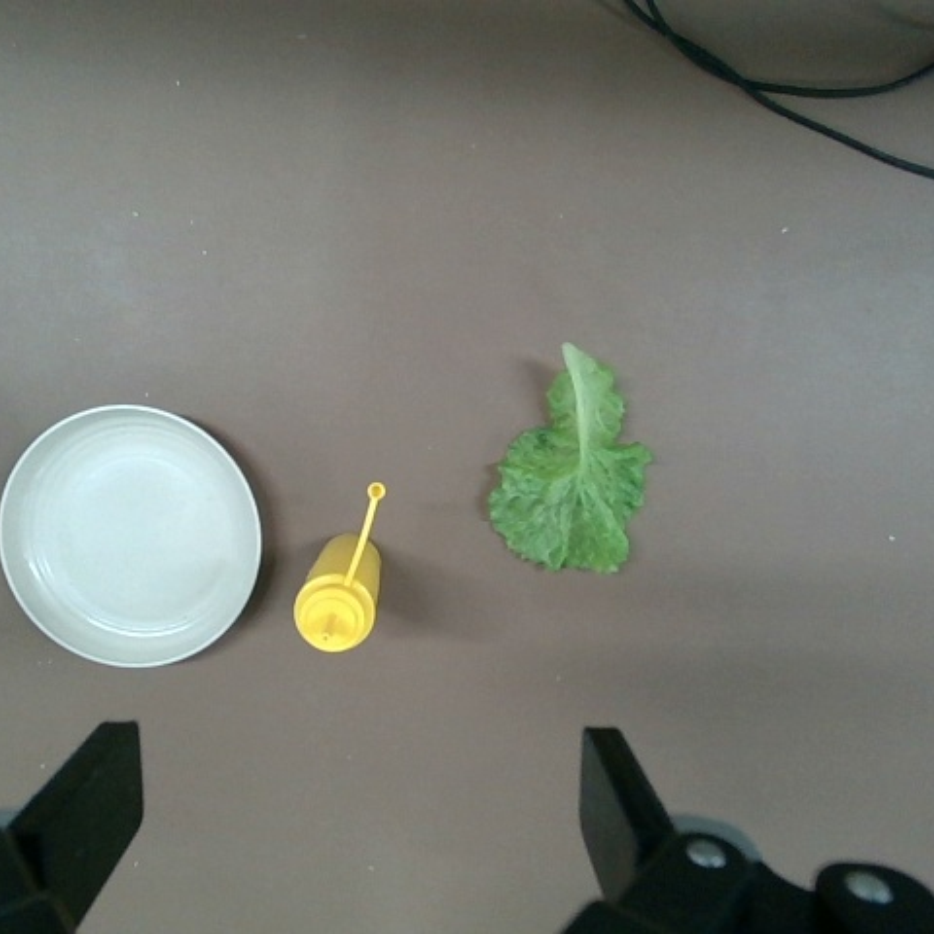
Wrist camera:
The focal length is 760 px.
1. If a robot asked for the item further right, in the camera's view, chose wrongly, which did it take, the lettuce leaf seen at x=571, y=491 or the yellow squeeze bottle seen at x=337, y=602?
The yellow squeeze bottle
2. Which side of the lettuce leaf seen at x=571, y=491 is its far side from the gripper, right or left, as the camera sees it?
Right
